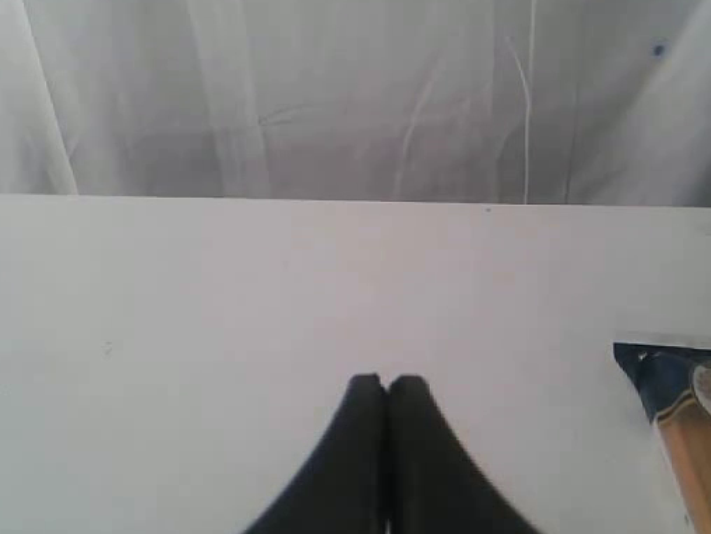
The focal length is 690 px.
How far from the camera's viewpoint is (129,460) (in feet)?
1.30

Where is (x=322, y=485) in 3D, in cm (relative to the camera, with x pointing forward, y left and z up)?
(8.2, 0.4, -2.6)

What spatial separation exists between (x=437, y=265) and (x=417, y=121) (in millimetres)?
240

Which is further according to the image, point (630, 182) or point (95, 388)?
point (630, 182)

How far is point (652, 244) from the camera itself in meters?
0.63

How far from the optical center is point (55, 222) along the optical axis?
2.364 feet

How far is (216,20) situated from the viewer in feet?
2.44

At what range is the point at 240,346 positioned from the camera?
1.625ft

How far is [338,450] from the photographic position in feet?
0.30

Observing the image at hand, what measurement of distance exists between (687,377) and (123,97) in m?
0.67

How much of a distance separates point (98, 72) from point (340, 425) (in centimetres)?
79.1

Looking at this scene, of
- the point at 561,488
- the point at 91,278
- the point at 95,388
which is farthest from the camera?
the point at 91,278

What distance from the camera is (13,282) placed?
59.9 centimetres

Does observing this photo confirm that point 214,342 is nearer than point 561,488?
No

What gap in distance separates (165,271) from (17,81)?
37.9 cm

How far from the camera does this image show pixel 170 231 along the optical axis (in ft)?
2.26

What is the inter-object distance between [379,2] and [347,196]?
0.23 m

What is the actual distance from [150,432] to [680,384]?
30.0 centimetres

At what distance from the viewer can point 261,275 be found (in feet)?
1.96

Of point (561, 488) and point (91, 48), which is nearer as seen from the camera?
point (561, 488)

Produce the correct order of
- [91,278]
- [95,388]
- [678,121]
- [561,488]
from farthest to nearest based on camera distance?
[678,121], [91,278], [95,388], [561,488]

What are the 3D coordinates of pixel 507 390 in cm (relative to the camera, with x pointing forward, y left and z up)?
(43.9, -9.7, -7.8)

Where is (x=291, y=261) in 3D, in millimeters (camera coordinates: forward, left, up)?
(621, 57, 5)
